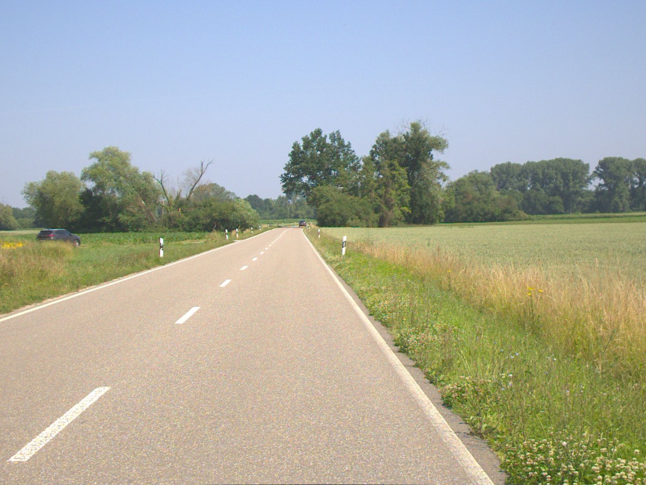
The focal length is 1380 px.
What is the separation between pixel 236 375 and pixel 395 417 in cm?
331

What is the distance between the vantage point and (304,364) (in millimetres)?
14824

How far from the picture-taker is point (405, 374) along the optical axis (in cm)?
1391

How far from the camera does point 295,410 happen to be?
11.2 m

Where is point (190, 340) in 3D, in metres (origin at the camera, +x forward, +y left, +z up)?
(17.64, 1.69, -1.25)

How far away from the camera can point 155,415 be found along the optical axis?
35.7 feet

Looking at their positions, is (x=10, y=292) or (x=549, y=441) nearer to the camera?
(x=549, y=441)

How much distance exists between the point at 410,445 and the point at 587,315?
7.37 meters

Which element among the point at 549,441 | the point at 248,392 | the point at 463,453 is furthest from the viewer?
the point at 248,392

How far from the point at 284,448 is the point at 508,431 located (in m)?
1.69

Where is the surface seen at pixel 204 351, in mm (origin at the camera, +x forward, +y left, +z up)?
(16264, 1391, -1264)

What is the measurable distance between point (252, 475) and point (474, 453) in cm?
167

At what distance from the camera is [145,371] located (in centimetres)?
1402

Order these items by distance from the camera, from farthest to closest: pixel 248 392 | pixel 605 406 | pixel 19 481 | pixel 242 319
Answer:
pixel 242 319, pixel 248 392, pixel 605 406, pixel 19 481

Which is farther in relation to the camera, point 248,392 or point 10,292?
point 10,292

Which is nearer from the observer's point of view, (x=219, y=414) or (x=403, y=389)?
(x=219, y=414)

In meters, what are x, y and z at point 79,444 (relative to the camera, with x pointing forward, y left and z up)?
(9.39, 1.65, -1.37)

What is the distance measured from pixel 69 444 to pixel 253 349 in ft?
23.3

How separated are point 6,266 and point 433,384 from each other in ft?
72.3

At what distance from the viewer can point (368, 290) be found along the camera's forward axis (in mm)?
29791

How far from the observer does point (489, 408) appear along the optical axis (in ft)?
35.6

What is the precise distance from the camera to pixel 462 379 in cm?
1313

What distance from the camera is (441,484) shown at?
8.03m
